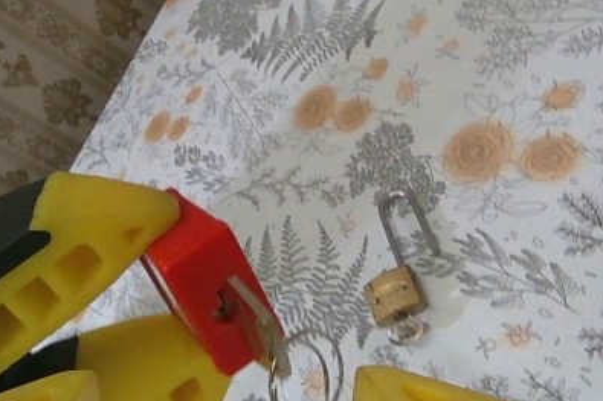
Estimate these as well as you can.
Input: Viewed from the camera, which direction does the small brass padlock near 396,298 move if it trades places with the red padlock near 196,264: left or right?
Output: left
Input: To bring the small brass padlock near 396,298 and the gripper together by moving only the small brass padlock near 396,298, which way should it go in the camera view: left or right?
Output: left
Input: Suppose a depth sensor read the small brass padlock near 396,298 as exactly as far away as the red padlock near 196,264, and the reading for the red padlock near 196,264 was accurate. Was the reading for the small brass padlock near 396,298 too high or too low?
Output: too low
